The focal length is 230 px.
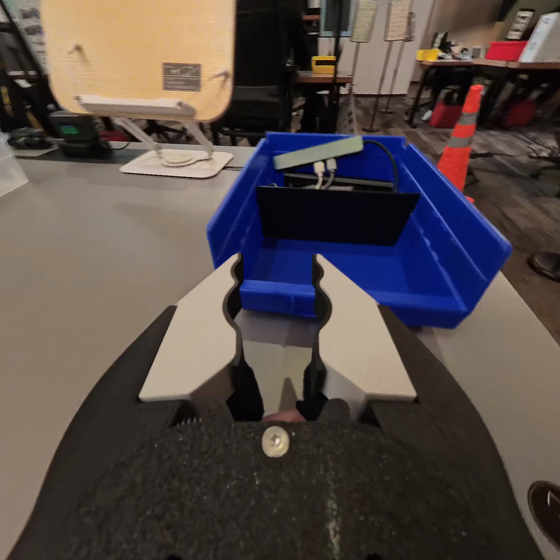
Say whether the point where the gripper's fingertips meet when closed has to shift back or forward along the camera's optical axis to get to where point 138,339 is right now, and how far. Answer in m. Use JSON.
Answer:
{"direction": "back", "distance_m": 0.074}

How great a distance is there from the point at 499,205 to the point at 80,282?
2521 mm

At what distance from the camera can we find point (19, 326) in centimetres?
23.6

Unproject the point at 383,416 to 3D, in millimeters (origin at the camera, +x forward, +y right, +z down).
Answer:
(58, 26, 33)

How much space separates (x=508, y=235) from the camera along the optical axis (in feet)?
4.98

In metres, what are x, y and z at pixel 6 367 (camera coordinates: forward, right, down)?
(0.206, -0.239, 0.077)

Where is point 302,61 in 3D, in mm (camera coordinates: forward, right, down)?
(1650, 159, -1533)

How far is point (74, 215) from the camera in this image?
15.44 inches

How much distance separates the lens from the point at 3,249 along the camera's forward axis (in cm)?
32.6

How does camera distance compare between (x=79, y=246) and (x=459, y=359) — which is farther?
(x=79, y=246)

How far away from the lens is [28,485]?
0.492 feet

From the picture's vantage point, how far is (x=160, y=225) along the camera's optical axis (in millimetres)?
371

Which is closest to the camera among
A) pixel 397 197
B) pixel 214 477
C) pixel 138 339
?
pixel 214 477

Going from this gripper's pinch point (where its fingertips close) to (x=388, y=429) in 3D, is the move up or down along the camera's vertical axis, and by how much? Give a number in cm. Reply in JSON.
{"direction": "down", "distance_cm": 5.0}

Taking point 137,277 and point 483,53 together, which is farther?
point 483,53

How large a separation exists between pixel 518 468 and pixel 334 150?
387 millimetres

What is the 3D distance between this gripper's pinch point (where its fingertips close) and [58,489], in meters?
0.13

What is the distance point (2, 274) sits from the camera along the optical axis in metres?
0.29

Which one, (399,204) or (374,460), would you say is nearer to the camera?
(374,460)

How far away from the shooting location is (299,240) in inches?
13.30

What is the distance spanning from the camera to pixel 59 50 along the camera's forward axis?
41.2 cm

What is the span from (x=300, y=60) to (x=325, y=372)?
7.252 feet

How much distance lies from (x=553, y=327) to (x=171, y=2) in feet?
5.37

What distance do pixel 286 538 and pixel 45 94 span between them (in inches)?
78.85

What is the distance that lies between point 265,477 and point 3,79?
5.561 feet

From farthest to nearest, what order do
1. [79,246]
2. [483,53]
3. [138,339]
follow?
[483,53]
[79,246]
[138,339]

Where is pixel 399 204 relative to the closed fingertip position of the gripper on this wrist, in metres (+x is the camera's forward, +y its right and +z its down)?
(0.129, 0.144, -0.075)
